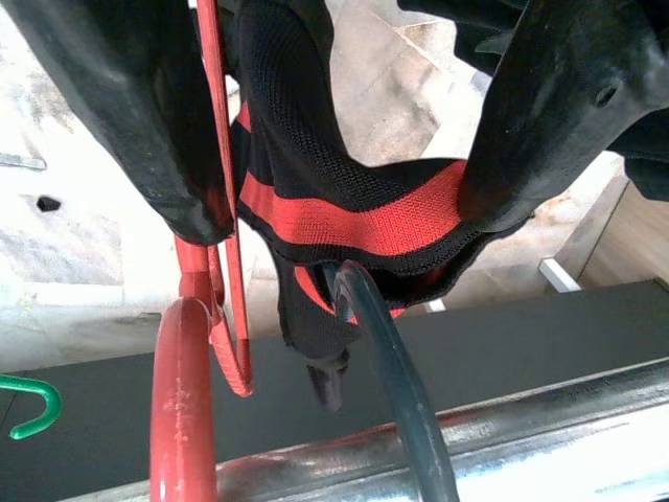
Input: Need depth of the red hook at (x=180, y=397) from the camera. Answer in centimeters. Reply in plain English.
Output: In this image, the depth of the red hook at (x=180, y=397) is roughly 8 cm.
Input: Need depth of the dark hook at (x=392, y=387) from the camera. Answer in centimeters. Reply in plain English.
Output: In this image, the depth of the dark hook at (x=392, y=387) is roughly 7 cm.
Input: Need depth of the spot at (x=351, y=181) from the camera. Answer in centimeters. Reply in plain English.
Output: In this image, the depth of the spot at (x=351, y=181) is roughly 11 cm.
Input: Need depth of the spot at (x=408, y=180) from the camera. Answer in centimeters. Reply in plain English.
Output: In this image, the depth of the spot at (x=408, y=180) is roughly 11 cm.
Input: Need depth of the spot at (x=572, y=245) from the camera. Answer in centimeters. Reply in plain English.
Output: In this image, the depth of the spot at (x=572, y=245) is roughly 122 cm.
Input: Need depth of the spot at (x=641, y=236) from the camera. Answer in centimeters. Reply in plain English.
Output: In this image, the depth of the spot at (x=641, y=236) is roughly 106 cm.
